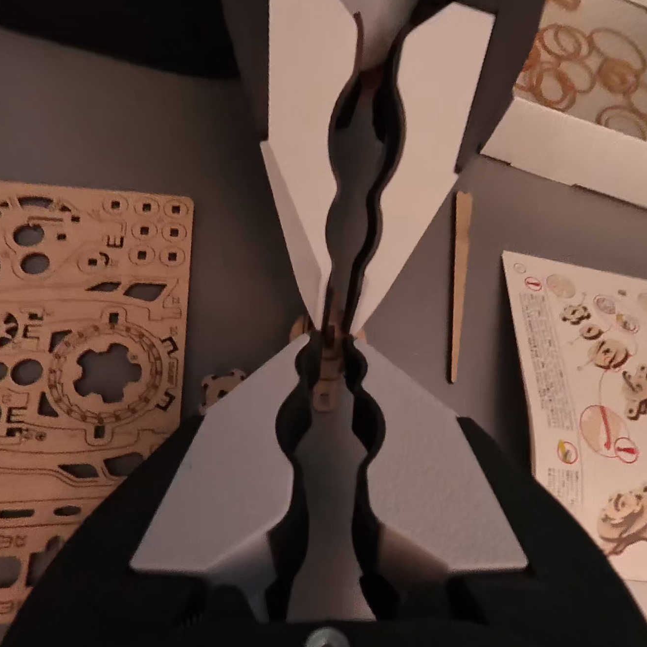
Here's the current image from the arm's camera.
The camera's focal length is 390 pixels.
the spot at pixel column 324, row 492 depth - 14.5cm
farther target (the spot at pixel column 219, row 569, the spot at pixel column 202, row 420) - the spot at pixel column 202, row 420
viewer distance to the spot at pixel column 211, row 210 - 19.2cm
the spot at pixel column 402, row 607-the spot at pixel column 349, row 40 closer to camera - the spot at pixel column 402, row 607
